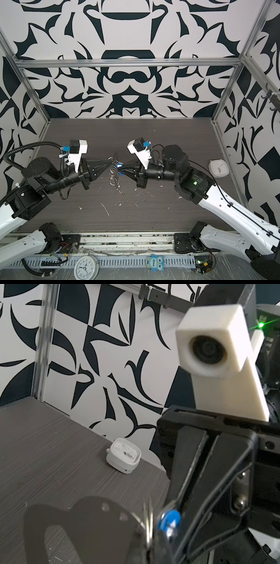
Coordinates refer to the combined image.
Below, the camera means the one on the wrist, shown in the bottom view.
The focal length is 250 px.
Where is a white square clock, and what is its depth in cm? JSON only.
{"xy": [123, 456], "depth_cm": 71.5}
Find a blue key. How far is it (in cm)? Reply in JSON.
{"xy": [168, 522], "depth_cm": 12.5}
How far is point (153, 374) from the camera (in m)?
0.781
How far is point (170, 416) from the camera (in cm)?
18.9
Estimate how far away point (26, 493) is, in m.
0.557
